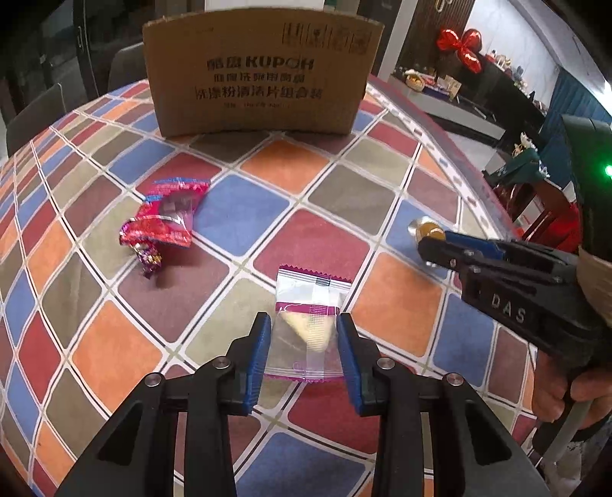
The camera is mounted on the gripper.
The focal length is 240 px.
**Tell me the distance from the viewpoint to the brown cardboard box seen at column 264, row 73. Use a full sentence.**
Measured from the camera, the brown cardboard box seen at column 264, row 73 is 17.2cm away.

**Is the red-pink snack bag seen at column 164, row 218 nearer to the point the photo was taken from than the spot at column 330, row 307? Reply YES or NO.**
NO

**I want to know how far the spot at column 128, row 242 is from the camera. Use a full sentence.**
The spot at column 128, row 242 has a depth from the camera of 13.3cm.

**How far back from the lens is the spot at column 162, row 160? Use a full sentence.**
Relative to the camera, the spot at column 162, row 160 sits at a depth of 20.2cm.

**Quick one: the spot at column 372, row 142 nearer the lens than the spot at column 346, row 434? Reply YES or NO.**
NO

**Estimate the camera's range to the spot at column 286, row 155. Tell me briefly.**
The depth of the spot at column 286, row 155 is 22.3cm.

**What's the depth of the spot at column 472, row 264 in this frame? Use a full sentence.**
The distance from the camera to the spot at column 472, row 264 is 10.6cm.

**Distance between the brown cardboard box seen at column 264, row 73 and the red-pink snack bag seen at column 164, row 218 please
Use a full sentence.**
The red-pink snack bag seen at column 164, row 218 lies at a distance from the brown cardboard box seen at column 264, row 73 of about 16.5cm.

